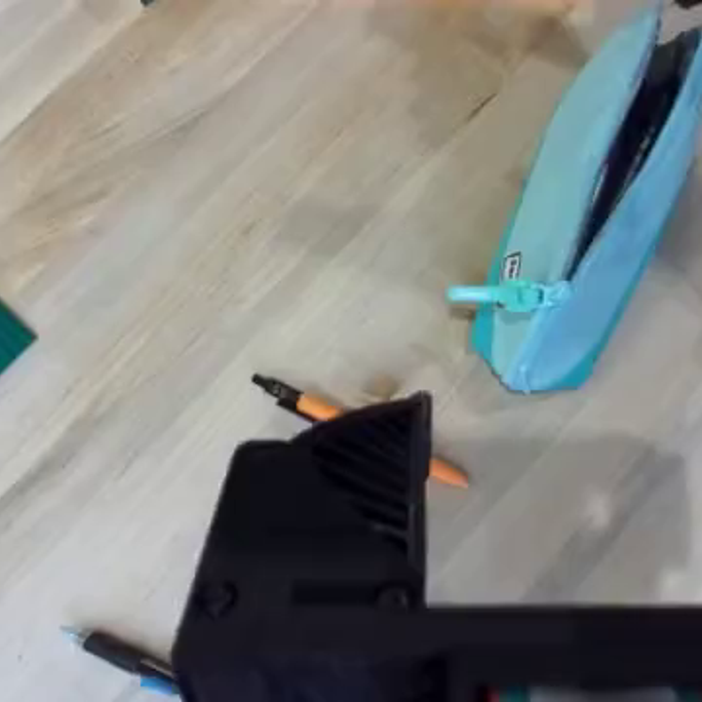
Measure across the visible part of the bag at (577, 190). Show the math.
Physical size ≈ 8.6 cm
Opposite edges: (532, 164), (657, 237)
Size in pixels = √((657 − 532)² + (237 − 164)²) = 145 px
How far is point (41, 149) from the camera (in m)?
0.47
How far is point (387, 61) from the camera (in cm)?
48.5
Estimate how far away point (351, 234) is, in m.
0.46
